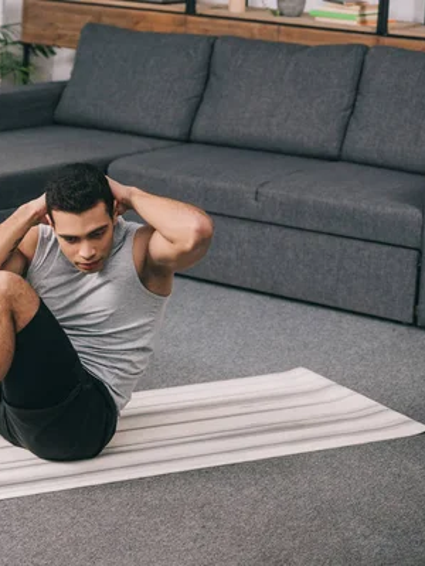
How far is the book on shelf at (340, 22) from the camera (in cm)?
517.6
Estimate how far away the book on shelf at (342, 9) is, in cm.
517.6
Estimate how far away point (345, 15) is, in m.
5.20
